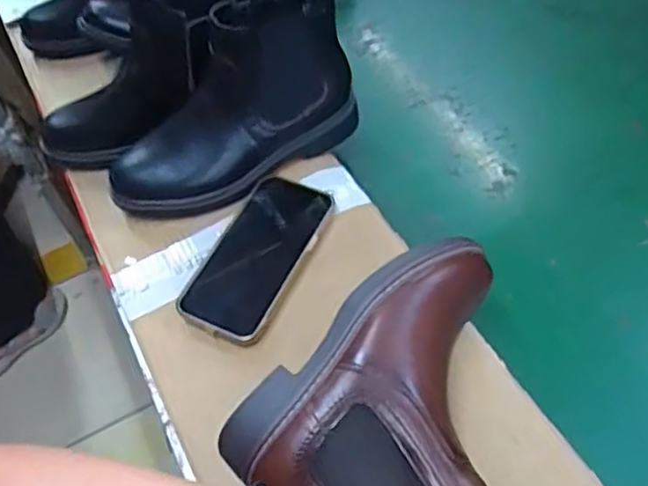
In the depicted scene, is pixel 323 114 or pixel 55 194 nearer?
pixel 323 114

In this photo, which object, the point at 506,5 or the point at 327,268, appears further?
the point at 506,5

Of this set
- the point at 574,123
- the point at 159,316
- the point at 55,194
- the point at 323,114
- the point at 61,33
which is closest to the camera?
the point at 159,316

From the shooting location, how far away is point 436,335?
1.473 feet

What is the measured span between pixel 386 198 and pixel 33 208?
46.34 inches

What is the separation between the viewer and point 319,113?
1.994 feet

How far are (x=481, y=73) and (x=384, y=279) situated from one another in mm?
395

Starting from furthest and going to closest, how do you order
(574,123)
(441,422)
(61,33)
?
(61,33) → (574,123) → (441,422)

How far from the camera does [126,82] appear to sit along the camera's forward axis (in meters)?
0.627

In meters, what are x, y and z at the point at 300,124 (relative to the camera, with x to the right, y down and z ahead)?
(-0.022, -0.112, 0.606)

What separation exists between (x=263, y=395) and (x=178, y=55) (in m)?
0.327

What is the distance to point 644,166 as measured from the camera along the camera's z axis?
0.630 meters

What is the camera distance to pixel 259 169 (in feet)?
2.024

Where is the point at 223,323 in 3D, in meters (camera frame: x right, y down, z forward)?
(-0.084, 0.067, 0.534)

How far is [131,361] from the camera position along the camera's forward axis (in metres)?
1.484

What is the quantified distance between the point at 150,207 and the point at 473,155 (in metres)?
0.330

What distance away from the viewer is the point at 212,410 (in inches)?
20.16

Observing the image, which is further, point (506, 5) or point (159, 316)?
point (506, 5)

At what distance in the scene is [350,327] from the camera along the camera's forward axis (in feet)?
1.439

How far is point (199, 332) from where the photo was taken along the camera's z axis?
540 mm

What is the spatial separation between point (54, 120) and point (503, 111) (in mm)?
478

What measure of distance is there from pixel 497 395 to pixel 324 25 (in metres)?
0.337

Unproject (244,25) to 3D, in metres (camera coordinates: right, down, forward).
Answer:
(-0.065, -0.178, 0.528)
